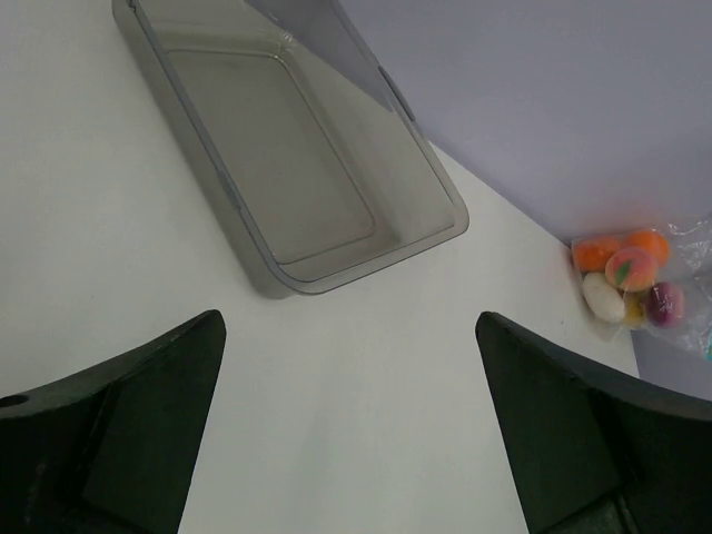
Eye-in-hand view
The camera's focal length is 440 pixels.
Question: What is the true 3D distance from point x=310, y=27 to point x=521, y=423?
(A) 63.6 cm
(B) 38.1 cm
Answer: (A)

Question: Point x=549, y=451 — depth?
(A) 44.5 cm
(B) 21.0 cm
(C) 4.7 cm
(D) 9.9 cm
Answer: (D)

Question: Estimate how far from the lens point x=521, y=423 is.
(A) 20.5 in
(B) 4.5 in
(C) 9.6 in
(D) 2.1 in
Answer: (B)

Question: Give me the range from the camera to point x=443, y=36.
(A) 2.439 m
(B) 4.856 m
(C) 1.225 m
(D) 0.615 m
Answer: (D)

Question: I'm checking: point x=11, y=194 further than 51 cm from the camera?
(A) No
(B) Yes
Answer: (A)

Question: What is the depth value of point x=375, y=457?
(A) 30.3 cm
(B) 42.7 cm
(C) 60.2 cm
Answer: (B)

